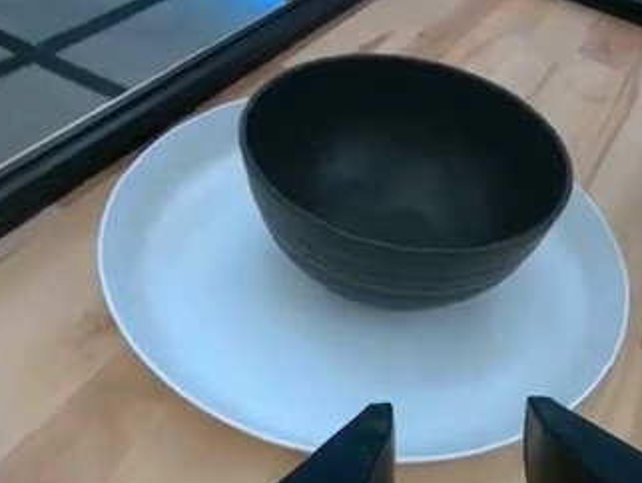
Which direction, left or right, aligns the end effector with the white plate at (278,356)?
left

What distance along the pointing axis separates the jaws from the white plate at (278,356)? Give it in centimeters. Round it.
17 centimeters

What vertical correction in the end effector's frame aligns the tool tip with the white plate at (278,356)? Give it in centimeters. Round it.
down: 6 centimeters

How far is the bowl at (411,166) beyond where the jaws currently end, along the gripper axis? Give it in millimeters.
248 millimeters

